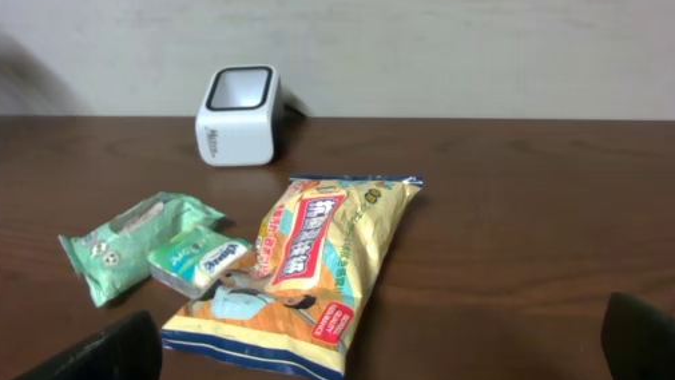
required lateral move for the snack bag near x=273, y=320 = left
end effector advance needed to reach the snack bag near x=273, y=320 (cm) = 12.6
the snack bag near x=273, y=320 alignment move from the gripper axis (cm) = 5.9 to the left and 10.7 down
